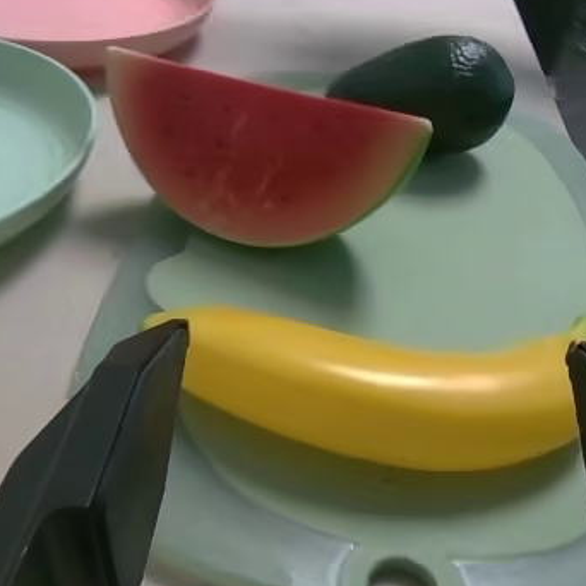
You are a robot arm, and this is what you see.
- Is the watermelon wedge too wide to fit in the gripper, which opens to 140 millimetres? True or false?
- False.
- To be placed on the banana, does the watermelon wedge have to go down or up in the frame?
- Down.
